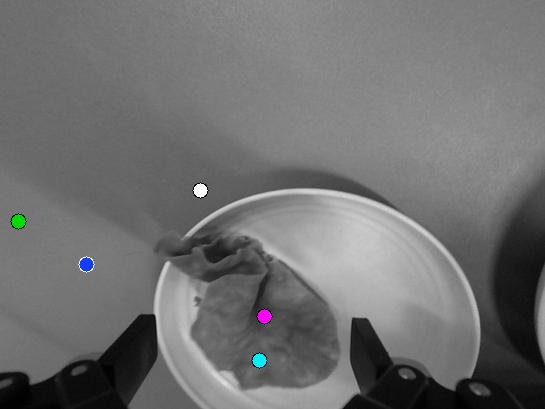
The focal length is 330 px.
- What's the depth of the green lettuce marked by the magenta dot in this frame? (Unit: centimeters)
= 21.6
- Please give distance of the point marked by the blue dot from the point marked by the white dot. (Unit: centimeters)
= 11.2
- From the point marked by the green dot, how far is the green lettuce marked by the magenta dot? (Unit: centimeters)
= 19.3
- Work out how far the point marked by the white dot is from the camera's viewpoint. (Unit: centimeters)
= 21.0
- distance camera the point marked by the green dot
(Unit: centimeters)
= 24.0
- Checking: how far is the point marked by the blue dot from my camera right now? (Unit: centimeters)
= 24.3
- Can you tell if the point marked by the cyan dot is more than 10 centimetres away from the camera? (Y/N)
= Y
